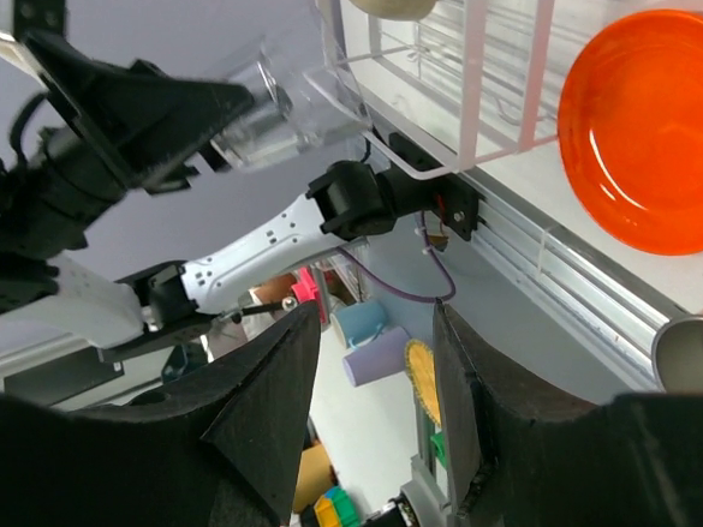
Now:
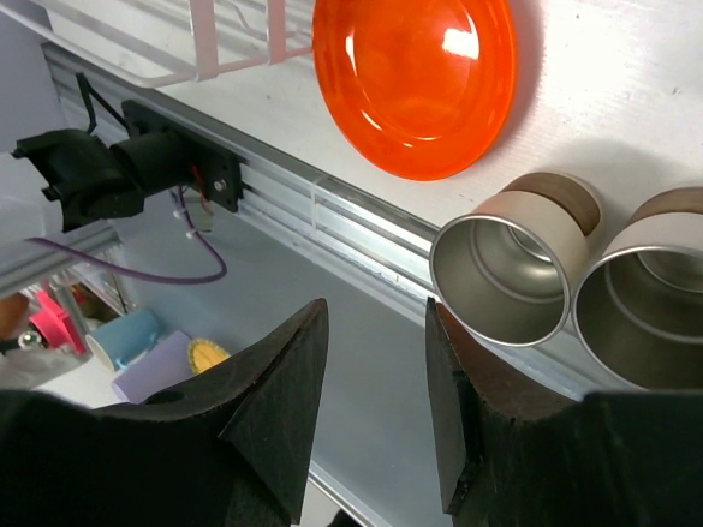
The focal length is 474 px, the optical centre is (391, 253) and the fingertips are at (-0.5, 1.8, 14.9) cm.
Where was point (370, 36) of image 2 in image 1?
[615, 123]
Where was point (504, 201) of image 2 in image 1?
out of view
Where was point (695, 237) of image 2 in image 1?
out of view
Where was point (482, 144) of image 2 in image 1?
out of view
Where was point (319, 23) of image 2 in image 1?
[565, 113]
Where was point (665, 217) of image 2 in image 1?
out of view
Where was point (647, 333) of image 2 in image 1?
out of view
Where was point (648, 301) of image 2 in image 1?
out of view
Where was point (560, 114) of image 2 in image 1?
out of view
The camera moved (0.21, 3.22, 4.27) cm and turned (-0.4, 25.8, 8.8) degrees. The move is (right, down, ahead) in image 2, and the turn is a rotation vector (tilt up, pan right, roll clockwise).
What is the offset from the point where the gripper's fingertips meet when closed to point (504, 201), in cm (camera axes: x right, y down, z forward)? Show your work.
Match in image 1: out of view, so can't triangulate
Estimated depth ≈ 24.3 cm
Right of the camera = (x − centre x) × depth / focal length = (504 − 391) × 24.3 / 474 = 5.8 cm
Down from the camera = (y − centre y) × depth / focal length = (201 − 253) × 24.3 / 474 = -2.7 cm
Offset = (right, down, depth) − fingertips = (5.8, -2.7, 24.3) − (-0.5, 1.8, 14.9) = (6.3, -4.5, 9.4) cm
Would the fingertips close on that exact spot? no
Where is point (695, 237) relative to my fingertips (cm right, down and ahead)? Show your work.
Match in image 1: out of view, so can't triangulate
Estimated depth ≈ 18.6 cm
Right of the camera ≈ 12.1 cm
Down from the camera ≈ -0.6 cm
Offset = (right, down, depth) − fingertips = (12.1, -0.6, 18.6) − (-0.5, 1.8, 14.9) = (12.6, -2.4, 3.7) cm
Would the fingertips close on that exact spot? no
